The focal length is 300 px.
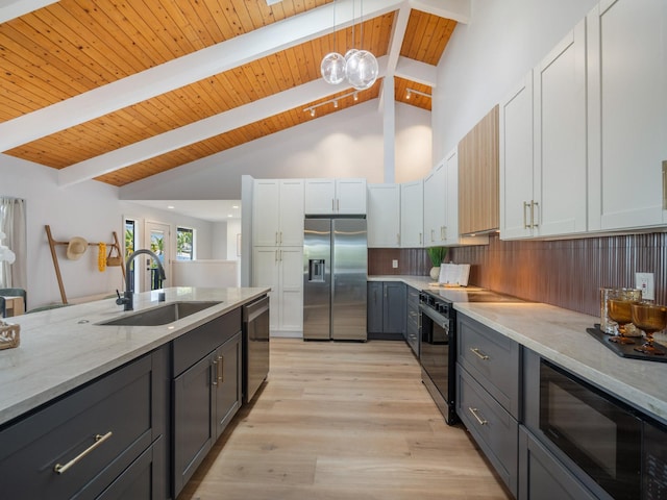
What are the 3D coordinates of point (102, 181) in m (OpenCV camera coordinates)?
(-4.35, -1.29, 5.71)

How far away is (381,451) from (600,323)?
1412mm

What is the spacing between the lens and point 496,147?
7.26ft

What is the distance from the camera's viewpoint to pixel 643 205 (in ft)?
3.49

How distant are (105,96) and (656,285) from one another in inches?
188

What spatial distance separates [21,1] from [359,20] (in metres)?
2.93

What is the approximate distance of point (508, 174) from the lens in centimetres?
203

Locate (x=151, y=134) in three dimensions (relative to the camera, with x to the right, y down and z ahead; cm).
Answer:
(-285, -181, 476)

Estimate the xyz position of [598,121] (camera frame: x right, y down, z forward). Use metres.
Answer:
(1.10, -0.53, 1.26)

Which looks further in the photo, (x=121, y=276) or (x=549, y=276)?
(x=121, y=276)

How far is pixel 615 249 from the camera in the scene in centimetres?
158

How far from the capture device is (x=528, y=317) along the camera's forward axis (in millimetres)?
1677

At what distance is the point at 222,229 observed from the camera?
10.5 m

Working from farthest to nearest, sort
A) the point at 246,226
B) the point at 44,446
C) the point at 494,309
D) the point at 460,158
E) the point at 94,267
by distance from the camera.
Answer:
the point at 94,267
the point at 246,226
the point at 460,158
the point at 494,309
the point at 44,446

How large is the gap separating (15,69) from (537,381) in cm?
469

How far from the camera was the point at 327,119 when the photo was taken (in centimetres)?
589

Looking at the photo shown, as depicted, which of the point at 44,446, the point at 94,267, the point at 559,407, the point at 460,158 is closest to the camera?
the point at 44,446

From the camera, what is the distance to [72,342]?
1136 mm

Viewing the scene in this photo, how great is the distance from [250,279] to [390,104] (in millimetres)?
3626

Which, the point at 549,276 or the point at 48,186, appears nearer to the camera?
the point at 549,276

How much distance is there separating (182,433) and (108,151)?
16.6 ft

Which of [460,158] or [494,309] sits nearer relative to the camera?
[494,309]

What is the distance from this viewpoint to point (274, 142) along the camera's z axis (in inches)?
235
